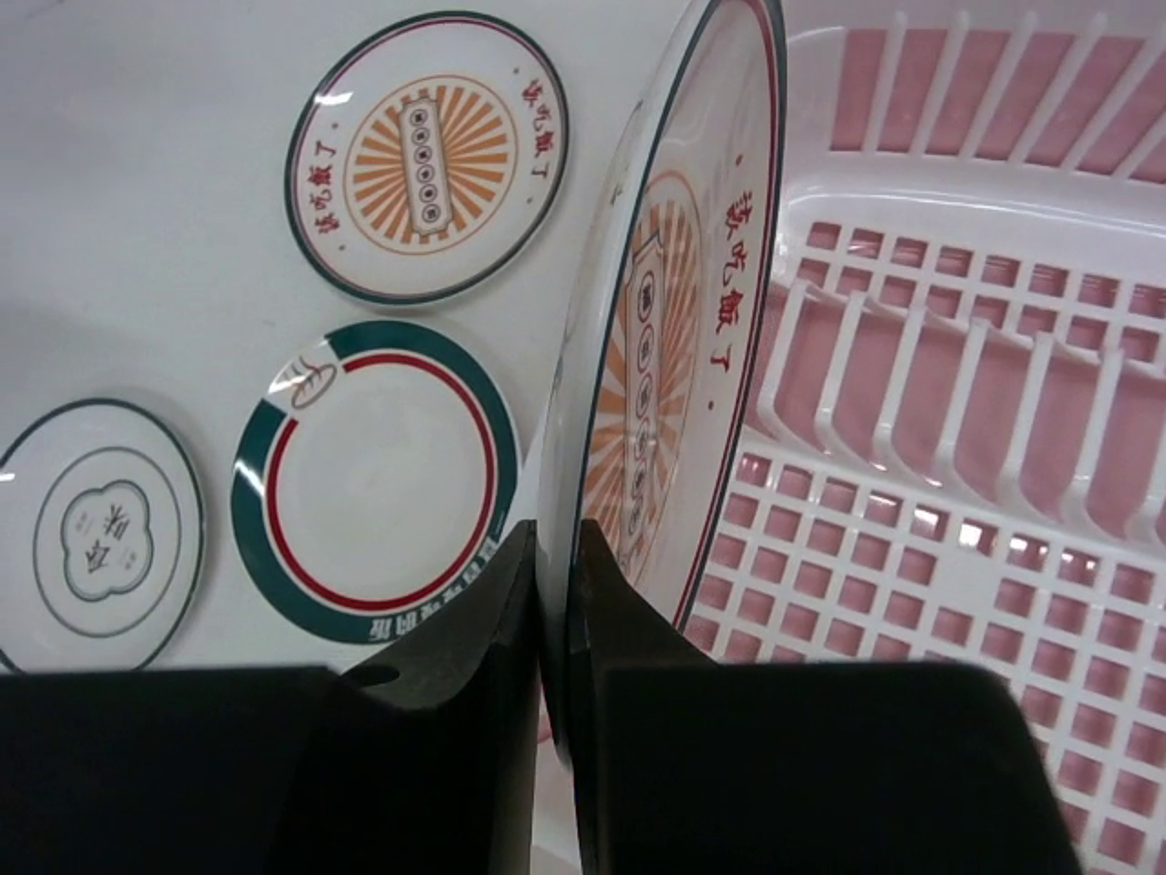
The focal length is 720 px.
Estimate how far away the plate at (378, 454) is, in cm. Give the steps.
Actual span ≈ 17.3 cm
Edge pixels: (261, 591), (482, 370)
Span in the image = √((482 − 261)² + (591 − 370)²) = 313 px
Distance = focal length × actual span ÷ span in the image = 720 × 17.3 ÷ 313 = 39.8 cm
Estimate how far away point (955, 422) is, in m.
0.316
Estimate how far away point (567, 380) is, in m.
0.111
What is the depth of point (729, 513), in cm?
33.5
